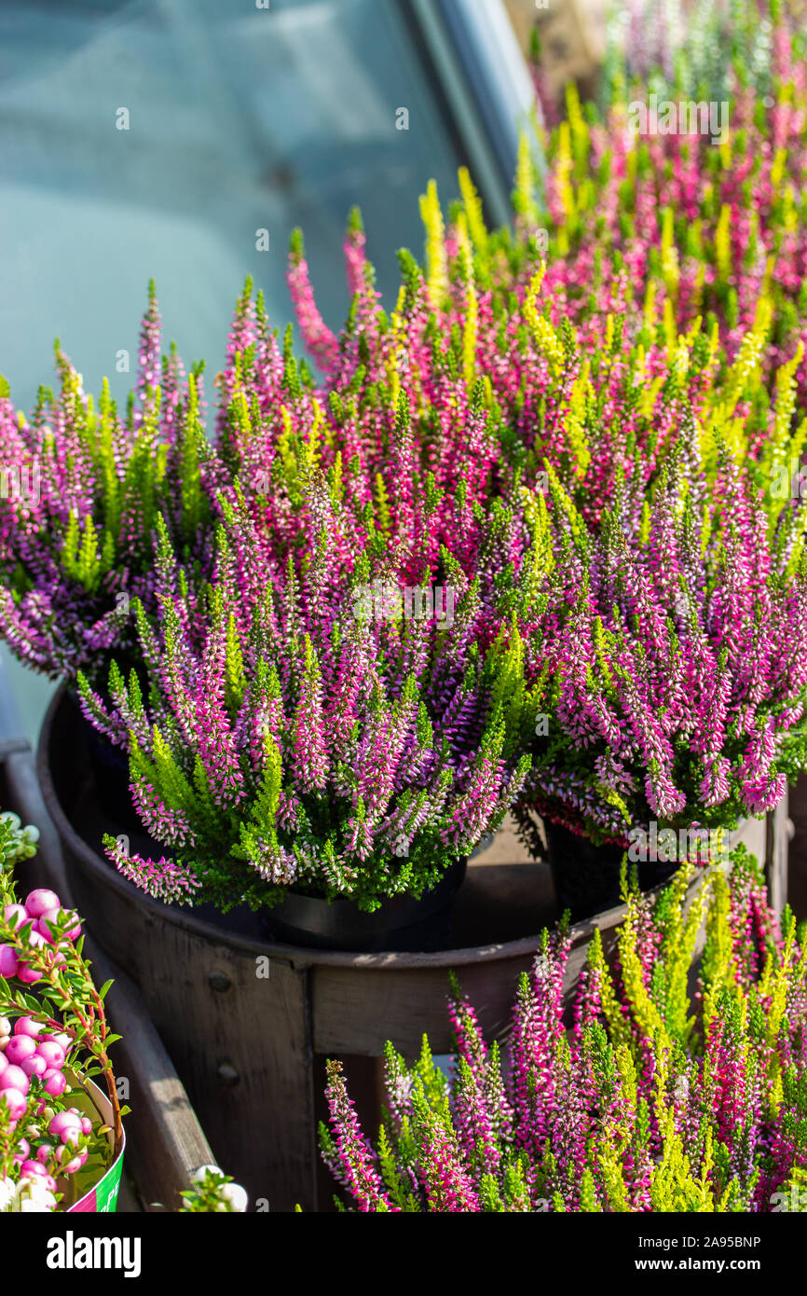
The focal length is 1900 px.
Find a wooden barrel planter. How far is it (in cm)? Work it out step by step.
Location: (297, 996)
Edge pixels: (89, 928), (763, 856)
Apparent span = √((763 - 89)² + (928 - 856)²) = 678 px
Actual span ≈ 38.0 cm
Distance = focal length · actual span / apparent span = 1900 · 38.0 / 678 = 106.5 cm
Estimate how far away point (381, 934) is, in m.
1.03
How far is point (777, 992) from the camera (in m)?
1.01
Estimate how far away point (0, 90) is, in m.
1.49
